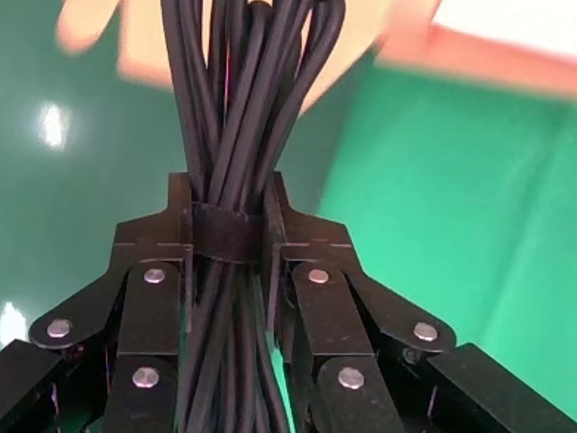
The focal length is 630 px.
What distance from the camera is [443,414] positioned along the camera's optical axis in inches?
4.17

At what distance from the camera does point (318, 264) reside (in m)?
0.128

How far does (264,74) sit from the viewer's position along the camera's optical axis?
5.71 inches

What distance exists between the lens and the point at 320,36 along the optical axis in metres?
0.154

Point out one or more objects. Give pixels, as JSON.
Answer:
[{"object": "data cable", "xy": [248, 44]}]

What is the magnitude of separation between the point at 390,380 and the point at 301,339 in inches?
0.67

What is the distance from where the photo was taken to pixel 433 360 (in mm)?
107

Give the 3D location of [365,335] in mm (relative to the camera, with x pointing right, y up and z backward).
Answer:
(12, -19, -107)

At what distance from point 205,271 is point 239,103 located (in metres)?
0.041

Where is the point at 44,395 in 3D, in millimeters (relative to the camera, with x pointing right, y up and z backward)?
(-37, -27, -91)

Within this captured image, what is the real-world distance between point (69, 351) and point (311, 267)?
0.165 feet

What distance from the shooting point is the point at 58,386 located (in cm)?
9.4

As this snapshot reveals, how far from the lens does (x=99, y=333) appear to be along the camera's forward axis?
0.103 m

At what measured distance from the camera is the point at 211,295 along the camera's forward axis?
151 mm

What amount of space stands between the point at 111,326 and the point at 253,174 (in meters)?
0.059
